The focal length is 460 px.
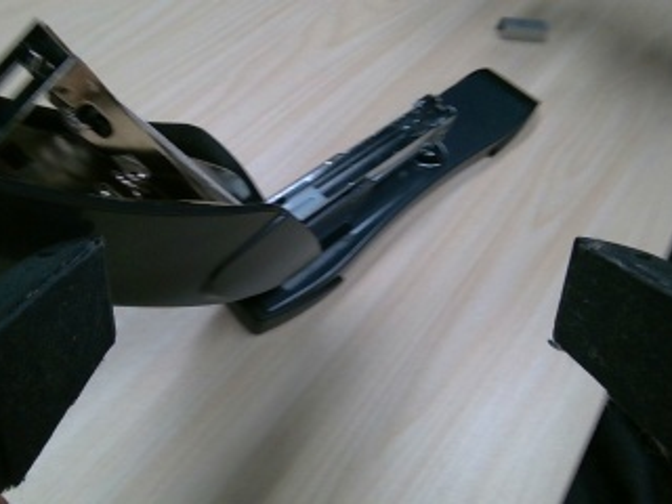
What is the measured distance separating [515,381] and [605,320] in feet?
0.46

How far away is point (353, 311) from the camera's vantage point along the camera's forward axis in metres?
0.22

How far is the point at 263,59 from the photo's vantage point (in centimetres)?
30.0

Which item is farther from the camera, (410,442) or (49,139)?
(410,442)

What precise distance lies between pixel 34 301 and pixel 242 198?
107mm

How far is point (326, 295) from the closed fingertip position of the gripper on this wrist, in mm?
104

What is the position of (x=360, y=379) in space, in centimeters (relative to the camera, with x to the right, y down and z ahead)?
(1.0, 5.6, 20.1)

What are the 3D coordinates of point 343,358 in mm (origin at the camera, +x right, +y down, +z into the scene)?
(3, 47, 205)

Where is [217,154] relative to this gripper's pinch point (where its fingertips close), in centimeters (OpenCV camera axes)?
(-4.2, -4.1, 4.1)

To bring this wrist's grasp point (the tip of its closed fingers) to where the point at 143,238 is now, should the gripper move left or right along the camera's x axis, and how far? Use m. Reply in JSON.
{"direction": "left", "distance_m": 0.038}

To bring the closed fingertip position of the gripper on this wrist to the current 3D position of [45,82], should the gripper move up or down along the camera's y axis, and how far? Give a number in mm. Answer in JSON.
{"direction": "up", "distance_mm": 37}

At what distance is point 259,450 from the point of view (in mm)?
180

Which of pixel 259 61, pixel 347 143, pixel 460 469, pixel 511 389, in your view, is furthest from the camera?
pixel 259 61

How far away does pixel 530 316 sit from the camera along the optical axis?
230 mm

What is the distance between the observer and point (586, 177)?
0.29 metres

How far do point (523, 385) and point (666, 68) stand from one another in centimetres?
29.6

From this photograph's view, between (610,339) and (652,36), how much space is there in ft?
1.33

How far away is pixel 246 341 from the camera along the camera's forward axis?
7.93 inches

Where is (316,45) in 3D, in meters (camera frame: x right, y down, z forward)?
(-0.014, -0.144, 0.317)

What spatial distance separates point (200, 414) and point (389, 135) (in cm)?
15.2

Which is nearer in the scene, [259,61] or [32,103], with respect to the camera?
[32,103]

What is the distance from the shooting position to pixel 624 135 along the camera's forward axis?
0.31 meters

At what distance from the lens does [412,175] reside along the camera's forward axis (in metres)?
0.25

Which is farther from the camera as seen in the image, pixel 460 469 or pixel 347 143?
pixel 347 143

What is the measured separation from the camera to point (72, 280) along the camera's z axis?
0.227 ft

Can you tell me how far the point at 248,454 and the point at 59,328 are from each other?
0.430ft

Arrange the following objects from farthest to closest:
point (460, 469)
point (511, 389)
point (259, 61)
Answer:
1. point (259, 61)
2. point (511, 389)
3. point (460, 469)
